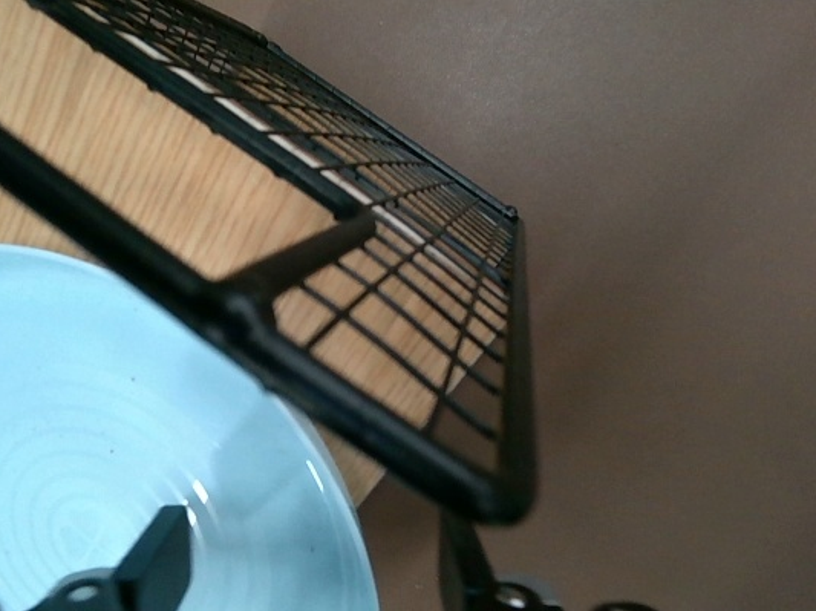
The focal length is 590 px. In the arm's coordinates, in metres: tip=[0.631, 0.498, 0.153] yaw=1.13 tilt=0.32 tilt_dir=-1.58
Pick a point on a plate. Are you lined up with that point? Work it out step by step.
Plate: at (42, 408)
Spot straight below the gripper: (318, 535)
Gap right in the image ~ -0.080 m
Gap up in the image ~ 0.033 m
Image right, in the arm's axes = (cos(yaw), sin(yaw)) = (cos(1.13), sin(1.13)) = (0.427, 0.904)
Image up, in the arm's axes = (-sin(yaw), cos(yaw)) = (-0.904, 0.427)
Move = gap right * image right + gap up * image up = -0.080 * (0.427, 0.904) + 0.033 * (-0.904, 0.427) = (-0.064, -0.058) m
Goal = tip + move = (0.631, 0.498) + (-0.064, -0.058) = (0.567, 0.440) m
Distance to move = sqrt((-0.064)**2 + (-0.058)**2) = 0.086 m
Lined up (within 0.02 m)? 0.086 >= 0.02, so no
